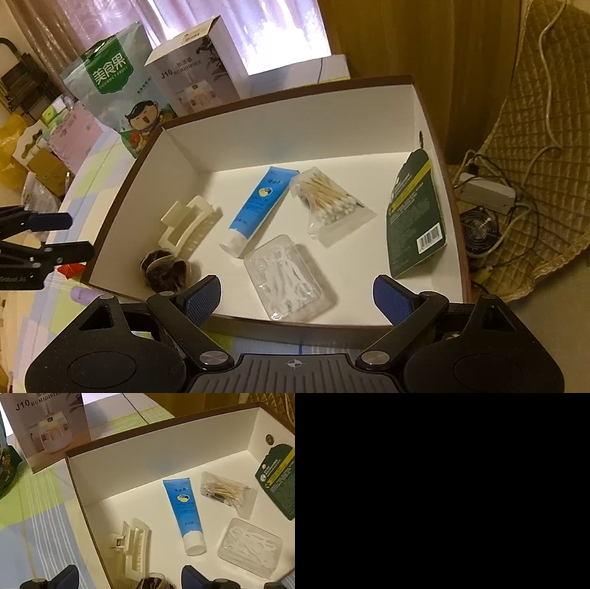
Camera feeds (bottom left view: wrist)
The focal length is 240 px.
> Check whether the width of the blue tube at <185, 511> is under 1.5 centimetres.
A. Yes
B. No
B. No
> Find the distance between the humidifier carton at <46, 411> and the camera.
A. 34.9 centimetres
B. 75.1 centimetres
A. 34.9 centimetres
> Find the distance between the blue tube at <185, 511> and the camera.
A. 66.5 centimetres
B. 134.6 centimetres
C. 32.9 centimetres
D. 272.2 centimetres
C. 32.9 centimetres
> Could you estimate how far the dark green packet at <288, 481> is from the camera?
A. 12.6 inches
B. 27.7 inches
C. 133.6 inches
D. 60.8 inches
A. 12.6 inches
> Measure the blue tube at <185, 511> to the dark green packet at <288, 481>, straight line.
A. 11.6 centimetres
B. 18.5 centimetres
B. 18.5 centimetres
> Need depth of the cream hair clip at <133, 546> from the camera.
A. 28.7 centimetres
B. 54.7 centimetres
A. 28.7 centimetres
